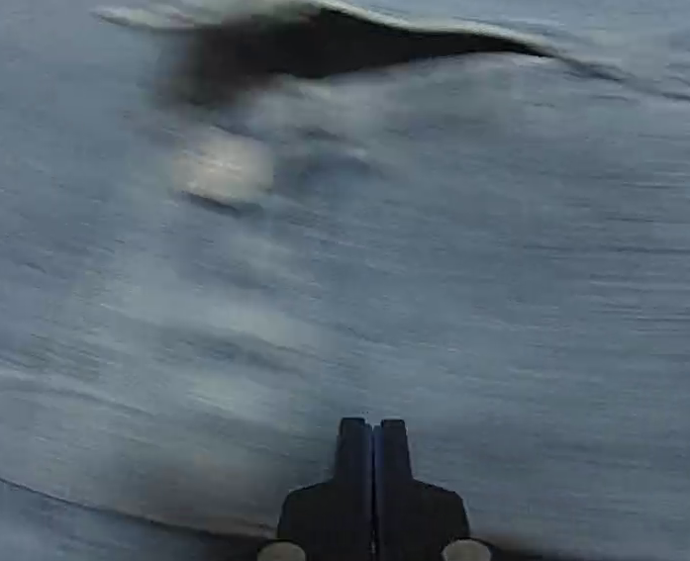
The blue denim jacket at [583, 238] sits 5.4 inches from the camera.
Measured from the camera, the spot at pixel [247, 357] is 5.7 inches away.
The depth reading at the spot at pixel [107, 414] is 5.9 inches.
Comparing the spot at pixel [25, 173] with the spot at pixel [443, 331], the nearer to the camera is the spot at pixel [443, 331].
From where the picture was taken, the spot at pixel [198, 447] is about 5.6 inches away.
